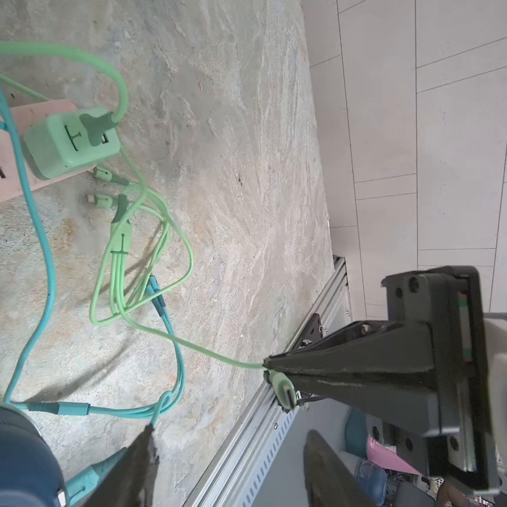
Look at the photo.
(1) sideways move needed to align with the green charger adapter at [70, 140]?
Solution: 3.4 in to the left.
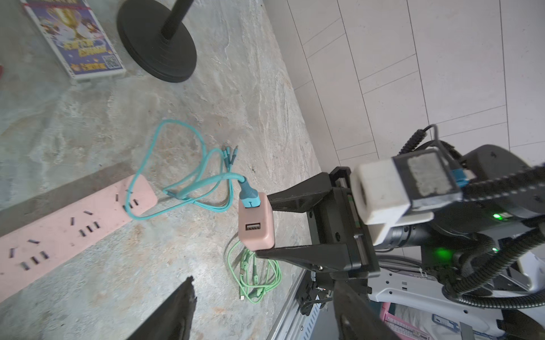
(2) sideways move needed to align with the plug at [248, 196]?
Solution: 0.5 in to the left.
